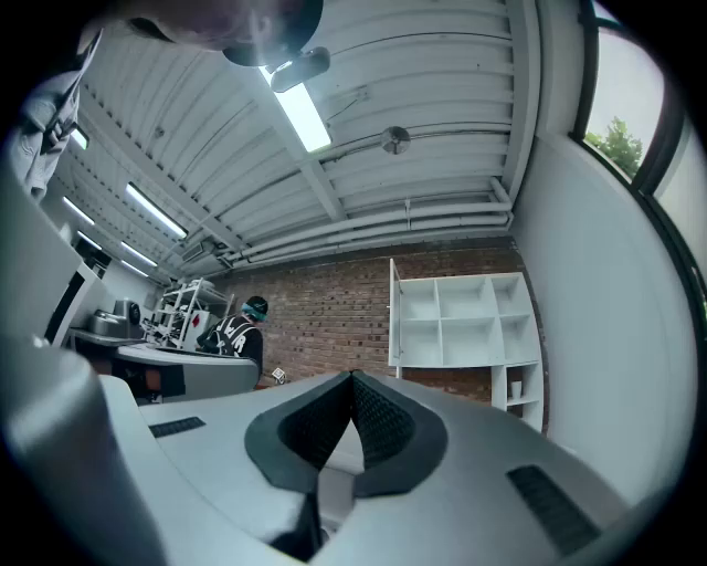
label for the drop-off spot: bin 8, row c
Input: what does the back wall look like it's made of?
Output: brick
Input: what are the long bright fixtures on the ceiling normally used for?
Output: they're used to light up the room.
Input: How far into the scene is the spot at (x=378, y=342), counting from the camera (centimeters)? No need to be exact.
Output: 147cm.
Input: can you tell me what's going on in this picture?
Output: it's a fisheye view from a gripper in a workshop-like room, with a white shelf unit by a brick wall, a person in a dark top off to the left, and a window on the right.
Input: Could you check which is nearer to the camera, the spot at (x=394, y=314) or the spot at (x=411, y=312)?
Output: The spot at (x=394, y=314).
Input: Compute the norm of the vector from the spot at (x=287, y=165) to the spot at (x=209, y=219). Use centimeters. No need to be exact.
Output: 168cm.
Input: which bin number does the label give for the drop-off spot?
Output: bin 8
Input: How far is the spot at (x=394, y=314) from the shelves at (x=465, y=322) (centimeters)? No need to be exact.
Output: 61cm.
